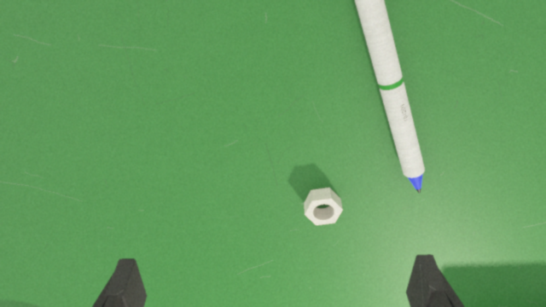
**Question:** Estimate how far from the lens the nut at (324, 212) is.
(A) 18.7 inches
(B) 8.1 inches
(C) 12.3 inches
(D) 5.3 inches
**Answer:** (B) 8.1 inches

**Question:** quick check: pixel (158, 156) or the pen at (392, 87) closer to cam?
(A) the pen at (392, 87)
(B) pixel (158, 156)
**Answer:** (A) the pen at (392, 87)

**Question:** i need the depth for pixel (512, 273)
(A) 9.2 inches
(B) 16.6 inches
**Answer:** (A) 9.2 inches

